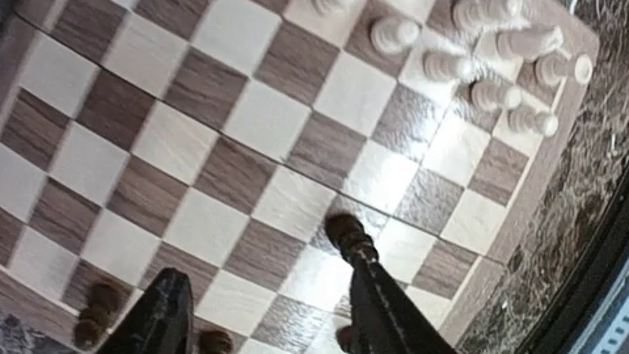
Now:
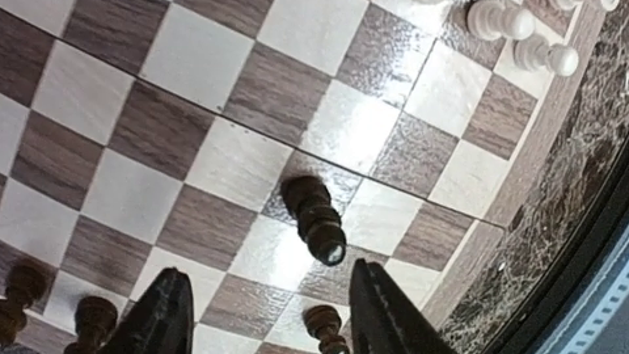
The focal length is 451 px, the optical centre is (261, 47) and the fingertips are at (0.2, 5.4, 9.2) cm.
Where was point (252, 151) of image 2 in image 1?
[305, 193]
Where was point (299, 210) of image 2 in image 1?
[341, 238]
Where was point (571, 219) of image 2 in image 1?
[566, 264]
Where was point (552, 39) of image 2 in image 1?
[539, 108]
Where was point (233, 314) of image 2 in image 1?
[279, 330]
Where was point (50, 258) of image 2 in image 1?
[129, 278]
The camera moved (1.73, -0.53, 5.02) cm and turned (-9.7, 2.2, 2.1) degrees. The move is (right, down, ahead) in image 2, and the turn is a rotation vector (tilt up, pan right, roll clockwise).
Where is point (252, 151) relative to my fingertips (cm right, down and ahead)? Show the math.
In image 1: (305, 193)
Lens distortion: too large to triangulate
Estimated depth ≈ 15.6 cm
Right of the camera = (x - centre x) · depth / focal length = (252 - 261) · 15.6 / 451 = -0.3 cm
Down from the camera = (y - centre y) · depth / focal length = (151 - 47) · 15.6 / 451 = 3.6 cm
Offset = (right, down, depth) - fingertips = (-0.3, 3.6, 15.6) - (0.2, 5.4, 9.2) = (-0.5, -1.8, 6.4) cm
Would the fingertips close on that exact spot? no
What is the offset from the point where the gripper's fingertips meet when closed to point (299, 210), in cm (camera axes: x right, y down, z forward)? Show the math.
In image 1: (341, 238)
Lens distortion: too large to triangulate
Estimated depth ≈ 14.7 cm
Right of the camera ≈ 1.3 cm
Down from the camera ≈ 5.6 cm
Offset = (right, down, depth) - fingertips = (1.3, 5.6, 14.7) - (0.2, 5.4, 9.2) = (1.1, 0.2, 5.5) cm
Would the fingertips close on that exact spot? no
